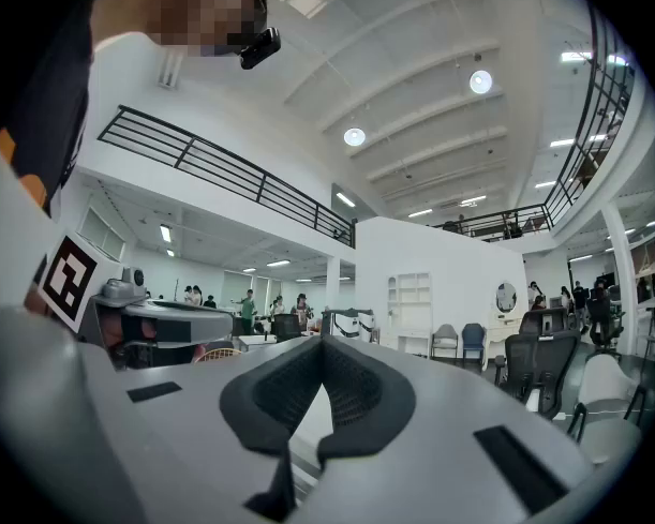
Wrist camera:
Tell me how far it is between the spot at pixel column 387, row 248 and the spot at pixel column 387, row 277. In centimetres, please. ~73.6cm
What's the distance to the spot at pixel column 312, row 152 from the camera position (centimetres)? ~398.9cm
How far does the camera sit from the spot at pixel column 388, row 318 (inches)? ~135.0in
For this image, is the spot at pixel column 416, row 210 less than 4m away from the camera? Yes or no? no
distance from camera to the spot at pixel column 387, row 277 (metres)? ~3.752m
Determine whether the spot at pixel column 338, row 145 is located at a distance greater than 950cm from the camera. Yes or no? no
